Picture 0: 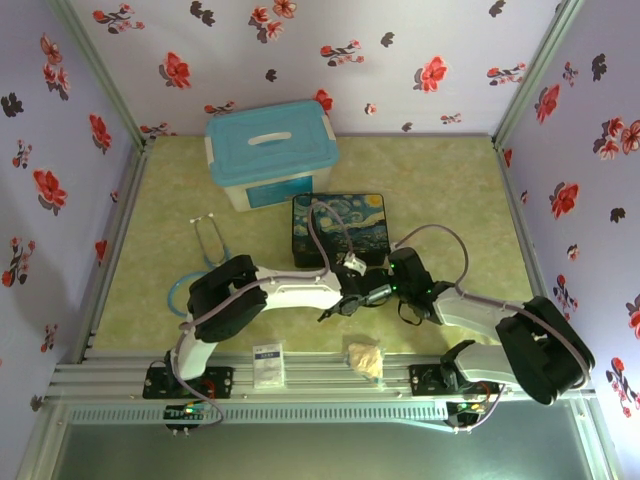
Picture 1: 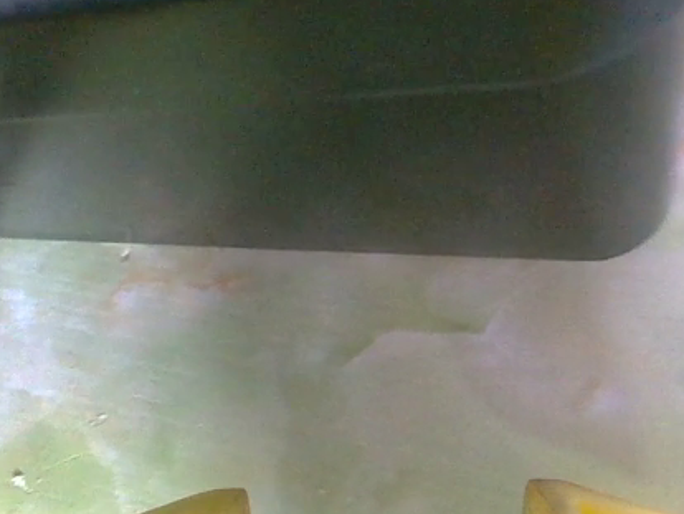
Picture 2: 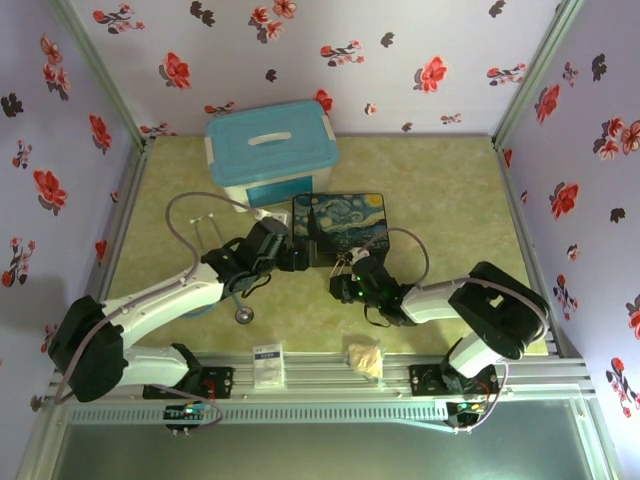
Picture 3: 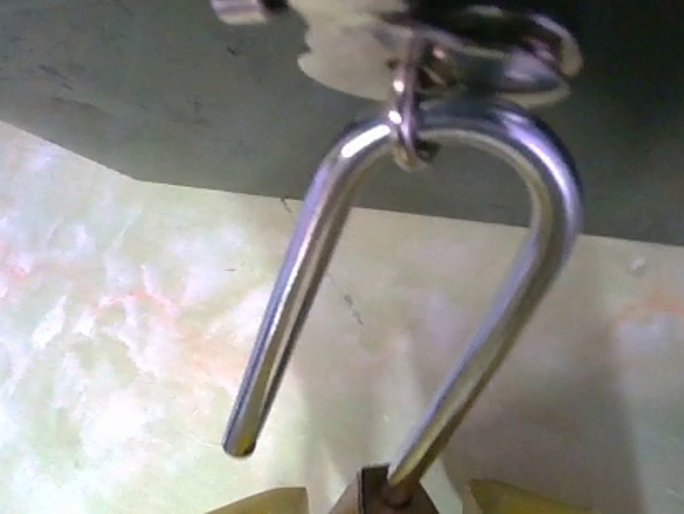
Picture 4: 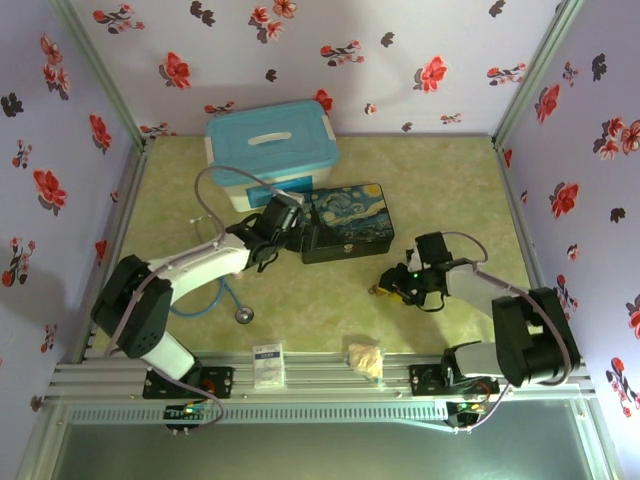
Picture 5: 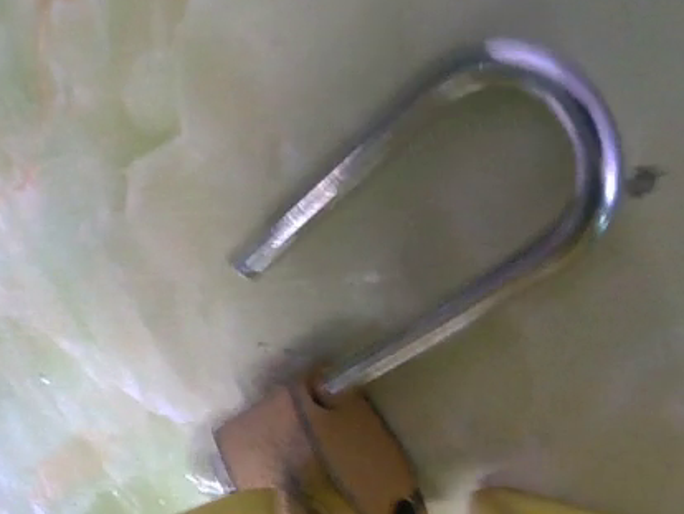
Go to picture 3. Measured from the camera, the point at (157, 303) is 147 millimetres away.
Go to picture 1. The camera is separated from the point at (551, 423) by 101 millimetres.
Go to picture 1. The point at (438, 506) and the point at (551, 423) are 23 millimetres apart.
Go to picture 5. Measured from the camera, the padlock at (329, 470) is 91 millimetres away.
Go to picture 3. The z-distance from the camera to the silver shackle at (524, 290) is 57 millimetres.
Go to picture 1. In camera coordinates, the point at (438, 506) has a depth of 106 millimetres.
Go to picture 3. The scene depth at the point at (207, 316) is 138 millimetres.
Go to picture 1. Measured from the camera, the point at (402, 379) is 114 millimetres away.
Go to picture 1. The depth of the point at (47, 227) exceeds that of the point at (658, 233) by 40 millimetres.
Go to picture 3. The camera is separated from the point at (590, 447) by 90 millimetres.
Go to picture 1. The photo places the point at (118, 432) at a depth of 138 millimetres.
